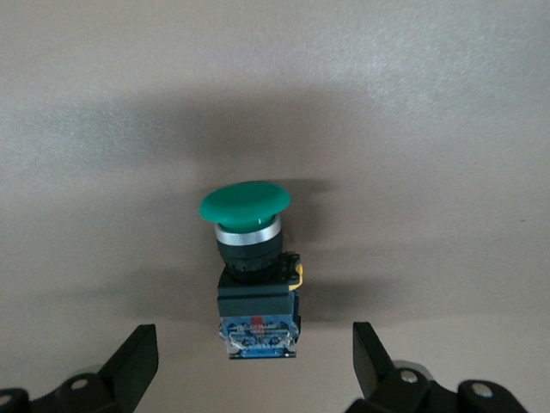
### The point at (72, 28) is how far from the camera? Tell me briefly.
The estimated depth of the point at (72, 28) from the camera is 147 mm.

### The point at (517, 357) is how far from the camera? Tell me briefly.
The estimated depth of the point at (517, 357) from the camera is 177 mm.

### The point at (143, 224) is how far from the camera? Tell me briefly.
The estimated depth of the point at (143, 224) from the camera is 175 mm.

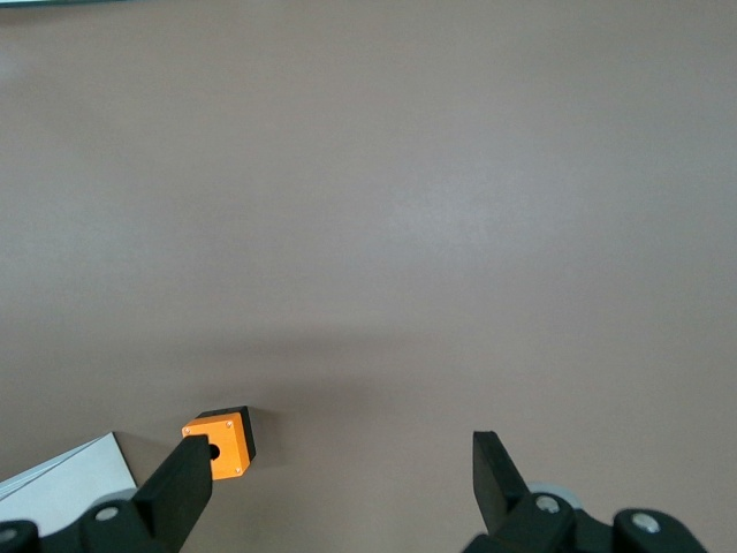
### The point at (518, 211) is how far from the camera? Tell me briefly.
The estimated depth of the point at (518, 211) from the camera is 629 mm.

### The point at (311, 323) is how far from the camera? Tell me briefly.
The estimated depth of the point at (311, 323) from the camera is 652 mm.

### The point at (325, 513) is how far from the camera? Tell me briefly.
The estimated depth of the point at (325, 513) from the camera is 665 mm.

